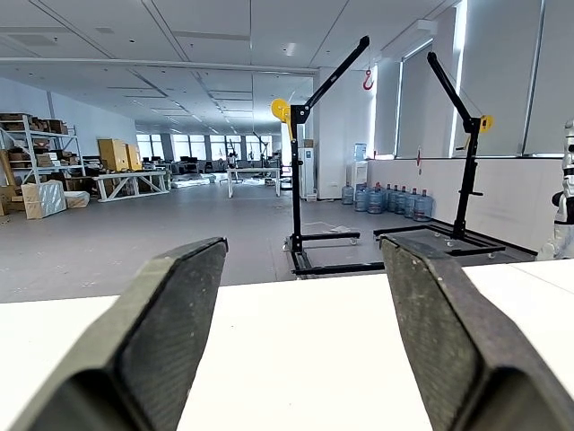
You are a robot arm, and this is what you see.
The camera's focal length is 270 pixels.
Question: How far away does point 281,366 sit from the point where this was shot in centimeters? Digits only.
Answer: 30.0

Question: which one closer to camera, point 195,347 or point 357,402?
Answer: point 195,347

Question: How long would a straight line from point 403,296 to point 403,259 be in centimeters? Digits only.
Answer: 1.1

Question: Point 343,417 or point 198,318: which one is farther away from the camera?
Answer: point 343,417

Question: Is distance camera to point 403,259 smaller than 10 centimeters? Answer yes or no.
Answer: yes

